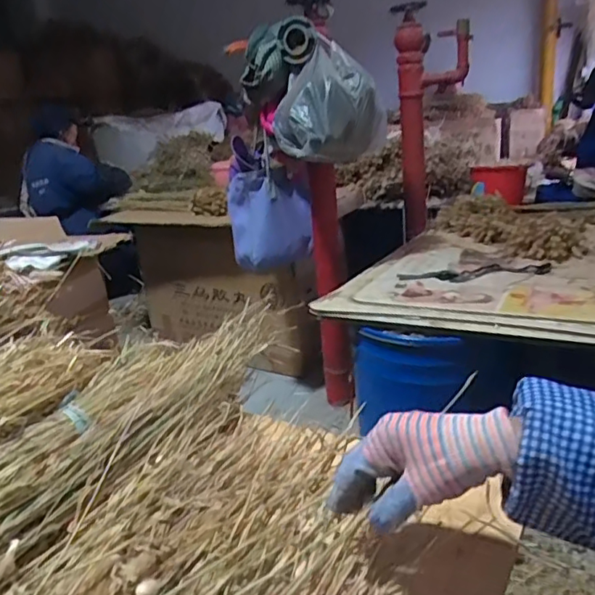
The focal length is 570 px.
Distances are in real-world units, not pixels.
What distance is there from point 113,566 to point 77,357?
371mm

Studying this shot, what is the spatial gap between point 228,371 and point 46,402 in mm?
222

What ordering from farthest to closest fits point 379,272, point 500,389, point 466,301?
point 379,272 > point 466,301 > point 500,389

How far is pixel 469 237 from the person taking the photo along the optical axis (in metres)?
1.77

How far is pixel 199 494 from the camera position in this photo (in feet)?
1.72

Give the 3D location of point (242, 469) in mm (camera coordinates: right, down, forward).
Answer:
(-54, 170, 568)

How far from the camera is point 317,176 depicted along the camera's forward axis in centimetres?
166.2

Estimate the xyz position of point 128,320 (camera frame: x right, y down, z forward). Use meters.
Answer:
(-0.830, 0.112, 2.802)

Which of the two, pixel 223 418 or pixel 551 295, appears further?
pixel 551 295

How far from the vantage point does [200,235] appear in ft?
6.59

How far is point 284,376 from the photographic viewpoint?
2013mm

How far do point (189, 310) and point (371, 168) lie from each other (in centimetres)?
99.0

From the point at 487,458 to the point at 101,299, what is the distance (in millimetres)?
1589

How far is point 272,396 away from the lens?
79.06 inches

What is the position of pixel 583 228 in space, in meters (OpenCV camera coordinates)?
(0.743, -0.180, 1.487)

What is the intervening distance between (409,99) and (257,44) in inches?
27.10

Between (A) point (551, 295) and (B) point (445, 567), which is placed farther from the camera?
(A) point (551, 295)

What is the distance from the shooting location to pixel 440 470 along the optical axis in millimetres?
409

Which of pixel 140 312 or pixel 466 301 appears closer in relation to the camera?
pixel 466 301

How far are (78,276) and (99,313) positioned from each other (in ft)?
0.46

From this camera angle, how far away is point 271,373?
6.539 ft

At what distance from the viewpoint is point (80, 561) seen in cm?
44.7

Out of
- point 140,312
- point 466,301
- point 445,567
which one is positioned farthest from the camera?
point 140,312
